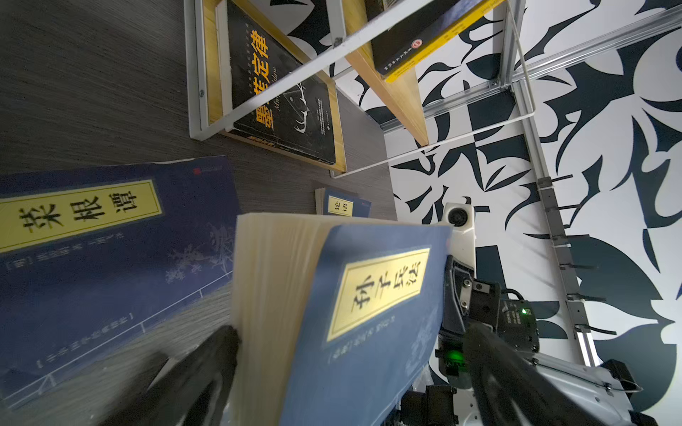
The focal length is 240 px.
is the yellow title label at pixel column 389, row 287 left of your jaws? no
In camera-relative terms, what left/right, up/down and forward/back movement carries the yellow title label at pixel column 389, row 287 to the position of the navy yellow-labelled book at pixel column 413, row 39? 2.8 cm right, 15.7 cm up, 6.1 cm forward
